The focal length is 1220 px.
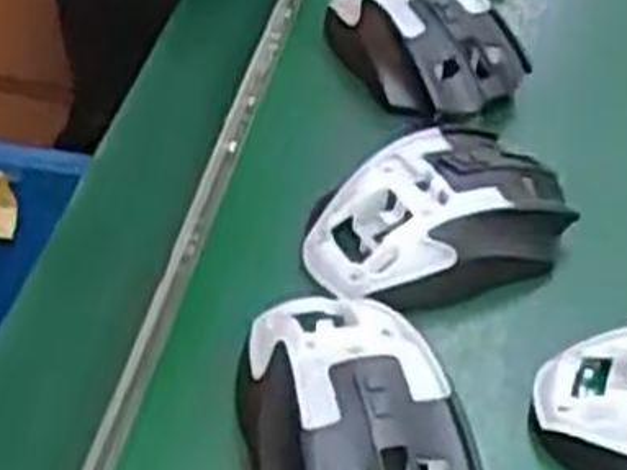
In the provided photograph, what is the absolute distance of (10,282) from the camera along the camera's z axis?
2.756ft

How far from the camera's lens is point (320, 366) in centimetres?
42.1

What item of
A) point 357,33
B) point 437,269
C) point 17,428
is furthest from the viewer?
point 357,33

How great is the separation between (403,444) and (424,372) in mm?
29

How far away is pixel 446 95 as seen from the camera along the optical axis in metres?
0.570

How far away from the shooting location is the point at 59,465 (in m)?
0.523

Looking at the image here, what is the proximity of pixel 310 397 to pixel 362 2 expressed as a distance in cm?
25.0

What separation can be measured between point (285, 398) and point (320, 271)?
0.082 metres

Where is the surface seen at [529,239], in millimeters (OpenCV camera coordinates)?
(87, 2, 495)

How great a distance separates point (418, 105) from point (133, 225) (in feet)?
0.500

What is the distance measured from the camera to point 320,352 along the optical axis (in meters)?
0.427

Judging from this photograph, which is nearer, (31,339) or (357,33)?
(31,339)

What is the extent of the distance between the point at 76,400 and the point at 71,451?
2.1 cm

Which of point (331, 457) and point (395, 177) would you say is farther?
point (395, 177)

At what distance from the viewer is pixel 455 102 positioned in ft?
1.871

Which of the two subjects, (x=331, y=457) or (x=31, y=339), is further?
(x=31, y=339)

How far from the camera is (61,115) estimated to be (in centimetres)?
106.3

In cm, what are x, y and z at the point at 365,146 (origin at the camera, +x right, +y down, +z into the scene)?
(2.3, -3.9, 53.3)

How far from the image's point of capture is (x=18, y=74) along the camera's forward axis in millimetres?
1043

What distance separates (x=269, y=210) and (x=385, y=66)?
9.7 centimetres

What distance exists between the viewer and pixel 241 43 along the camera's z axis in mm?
692

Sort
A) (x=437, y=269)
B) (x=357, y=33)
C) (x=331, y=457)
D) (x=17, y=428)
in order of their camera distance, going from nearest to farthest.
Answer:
(x=331, y=457) < (x=437, y=269) < (x=17, y=428) < (x=357, y=33)

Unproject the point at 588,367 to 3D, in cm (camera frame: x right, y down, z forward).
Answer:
(10.1, 4.9, 45.3)
